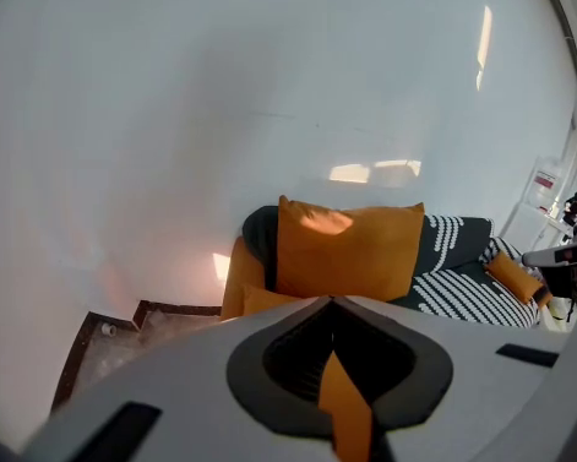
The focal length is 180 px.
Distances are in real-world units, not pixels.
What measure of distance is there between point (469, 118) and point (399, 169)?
1.426 feet

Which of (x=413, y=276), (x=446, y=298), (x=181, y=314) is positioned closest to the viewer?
(x=446, y=298)

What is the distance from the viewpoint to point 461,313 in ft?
1.833

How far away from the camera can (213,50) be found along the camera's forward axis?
1.124ft

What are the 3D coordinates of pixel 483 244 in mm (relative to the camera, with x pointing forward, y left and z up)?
(798, -1231, -134)

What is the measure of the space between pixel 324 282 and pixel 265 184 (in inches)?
13.54

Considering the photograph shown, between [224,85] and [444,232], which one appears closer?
[224,85]

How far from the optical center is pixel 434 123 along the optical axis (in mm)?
480

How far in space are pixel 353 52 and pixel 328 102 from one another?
169mm

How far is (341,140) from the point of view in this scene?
1.685 feet

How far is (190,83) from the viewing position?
387 mm

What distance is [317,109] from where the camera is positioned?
0.459 meters

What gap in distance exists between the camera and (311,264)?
1.596 ft

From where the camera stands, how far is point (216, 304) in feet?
2.881

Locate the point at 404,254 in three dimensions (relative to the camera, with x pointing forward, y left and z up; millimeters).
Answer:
(536, -379, -87)

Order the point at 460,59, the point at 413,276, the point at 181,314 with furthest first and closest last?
the point at 181,314, the point at 413,276, the point at 460,59

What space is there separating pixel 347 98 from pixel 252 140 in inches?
12.04

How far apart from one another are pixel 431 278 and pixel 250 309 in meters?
0.877

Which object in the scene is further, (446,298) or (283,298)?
(446,298)

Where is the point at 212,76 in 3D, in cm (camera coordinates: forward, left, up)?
(38.4, 21.9, 38.8)

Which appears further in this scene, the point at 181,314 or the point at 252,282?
the point at 181,314

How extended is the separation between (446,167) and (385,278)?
0.566 meters

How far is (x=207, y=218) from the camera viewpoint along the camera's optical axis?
626mm
